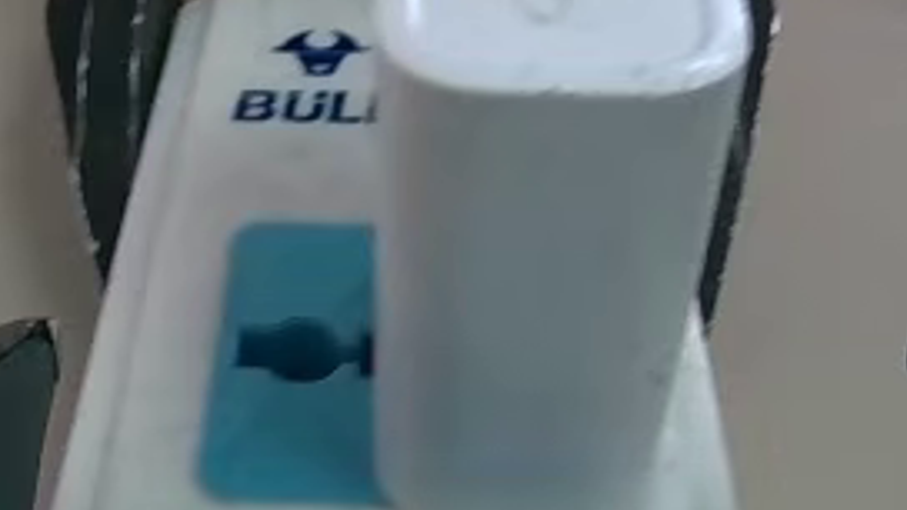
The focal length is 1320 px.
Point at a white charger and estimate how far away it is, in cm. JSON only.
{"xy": [565, 148], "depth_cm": 7.8}
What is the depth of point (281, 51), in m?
0.151
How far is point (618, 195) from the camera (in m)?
0.080
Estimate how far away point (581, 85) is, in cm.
7.5
